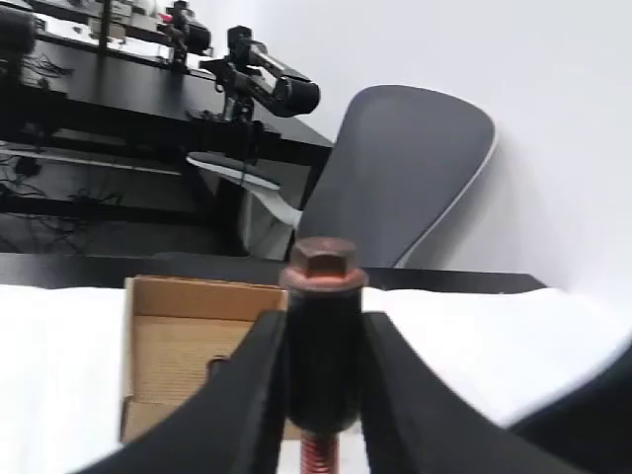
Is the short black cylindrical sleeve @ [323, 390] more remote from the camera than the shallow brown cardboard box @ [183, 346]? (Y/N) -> N
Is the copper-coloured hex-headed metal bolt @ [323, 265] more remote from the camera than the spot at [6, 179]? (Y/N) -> N
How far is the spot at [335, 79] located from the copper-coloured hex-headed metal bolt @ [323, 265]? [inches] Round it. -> about 58 in
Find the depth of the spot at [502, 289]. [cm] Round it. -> about 78 cm
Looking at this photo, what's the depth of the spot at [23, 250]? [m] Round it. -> about 1.74 m
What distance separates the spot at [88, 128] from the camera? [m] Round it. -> about 1.16 m
